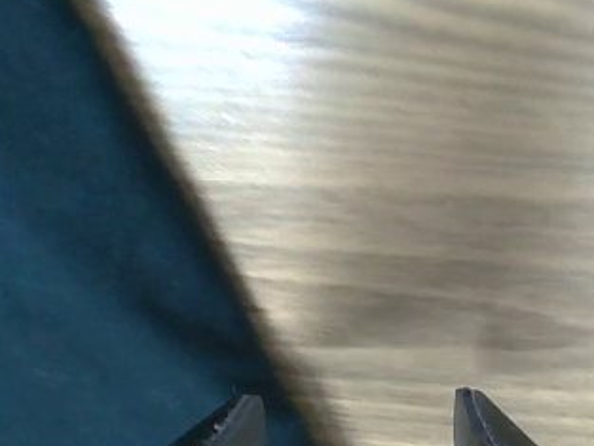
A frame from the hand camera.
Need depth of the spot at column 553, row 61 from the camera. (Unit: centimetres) ~10.8 cm
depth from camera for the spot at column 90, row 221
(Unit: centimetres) ~14.8 cm
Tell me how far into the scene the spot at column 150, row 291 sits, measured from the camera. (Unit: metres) ~0.157 m
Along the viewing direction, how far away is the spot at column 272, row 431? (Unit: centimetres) ~17.4 cm
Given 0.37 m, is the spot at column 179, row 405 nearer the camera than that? yes
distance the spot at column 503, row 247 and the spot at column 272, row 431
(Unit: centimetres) ~7.5 cm
